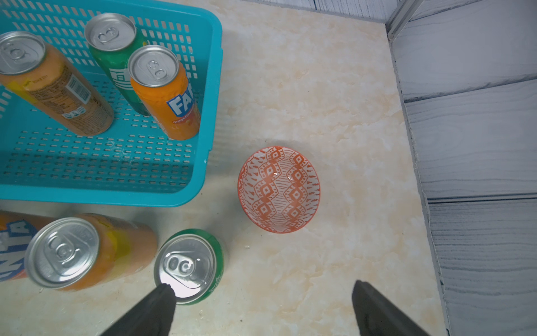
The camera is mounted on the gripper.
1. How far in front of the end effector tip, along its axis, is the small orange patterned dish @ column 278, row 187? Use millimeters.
202 millimeters
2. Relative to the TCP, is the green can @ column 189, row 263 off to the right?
no
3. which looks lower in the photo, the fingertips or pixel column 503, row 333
pixel column 503, row 333
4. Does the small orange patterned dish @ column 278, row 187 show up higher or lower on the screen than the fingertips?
higher
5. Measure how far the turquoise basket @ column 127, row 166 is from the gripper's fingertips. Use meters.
0.298 meters
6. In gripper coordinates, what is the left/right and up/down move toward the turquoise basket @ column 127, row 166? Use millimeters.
left: 216 millimeters; down: 26 millimeters
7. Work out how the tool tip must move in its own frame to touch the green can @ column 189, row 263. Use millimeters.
left: 70 millimeters; down: 52 millimeters; forward: 57 millimeters
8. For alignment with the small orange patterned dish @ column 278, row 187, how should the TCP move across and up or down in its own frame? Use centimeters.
right: 2.0 centimeters; down: 5.9 centimeters
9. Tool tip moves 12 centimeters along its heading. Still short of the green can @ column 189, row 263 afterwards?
no
